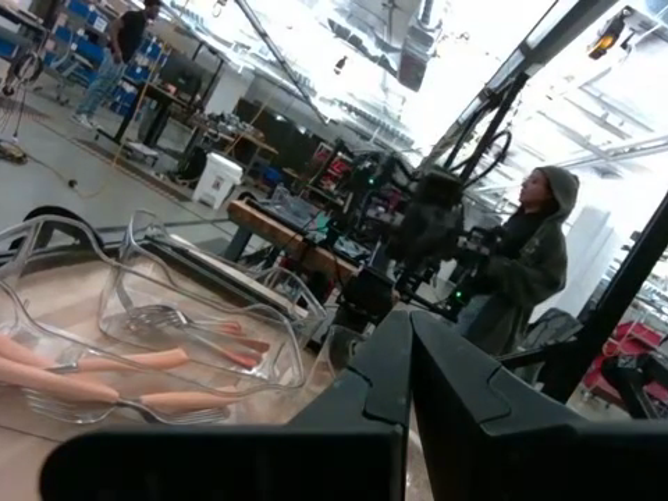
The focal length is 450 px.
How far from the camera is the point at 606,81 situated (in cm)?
350.8

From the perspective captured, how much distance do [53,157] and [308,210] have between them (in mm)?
2928

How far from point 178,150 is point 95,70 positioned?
1.252 metres

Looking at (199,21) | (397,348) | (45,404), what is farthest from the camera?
(199,21)

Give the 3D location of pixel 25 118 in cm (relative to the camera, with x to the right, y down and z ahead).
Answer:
(-313.3, -134.2, 483.4)

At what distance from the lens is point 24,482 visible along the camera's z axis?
0.299 metres

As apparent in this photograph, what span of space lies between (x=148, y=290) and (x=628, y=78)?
12.914 ft

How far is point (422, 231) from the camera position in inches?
22.22

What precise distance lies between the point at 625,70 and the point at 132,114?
507.0 cm

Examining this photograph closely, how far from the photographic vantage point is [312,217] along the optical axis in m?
2.378

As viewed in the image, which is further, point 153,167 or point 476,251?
point 153,167

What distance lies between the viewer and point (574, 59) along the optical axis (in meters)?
3.306

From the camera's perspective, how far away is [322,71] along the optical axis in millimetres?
5491

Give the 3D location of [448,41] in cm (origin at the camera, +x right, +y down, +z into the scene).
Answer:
(112.3, -204.4, 431.7)

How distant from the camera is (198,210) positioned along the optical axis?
5096mm

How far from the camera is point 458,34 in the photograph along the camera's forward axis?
417.1 cm

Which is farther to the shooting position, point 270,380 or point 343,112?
point 343,112
